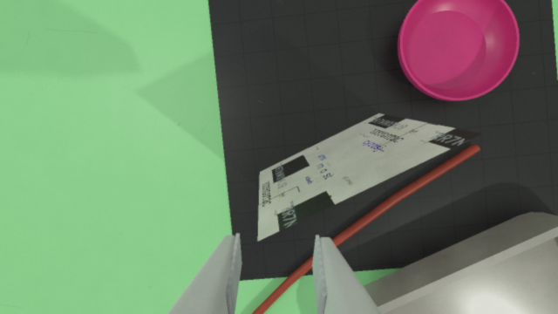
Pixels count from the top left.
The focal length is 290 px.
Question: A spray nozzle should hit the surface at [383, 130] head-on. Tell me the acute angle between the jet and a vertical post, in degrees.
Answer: 78

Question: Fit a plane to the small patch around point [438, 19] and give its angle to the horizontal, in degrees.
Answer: 0

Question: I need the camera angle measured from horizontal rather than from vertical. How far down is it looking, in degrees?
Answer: 87

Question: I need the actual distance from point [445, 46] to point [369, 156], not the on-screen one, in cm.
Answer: 14.0

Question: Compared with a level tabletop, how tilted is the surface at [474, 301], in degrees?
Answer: 0

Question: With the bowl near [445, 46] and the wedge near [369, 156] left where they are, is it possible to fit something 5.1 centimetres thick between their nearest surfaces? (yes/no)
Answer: no

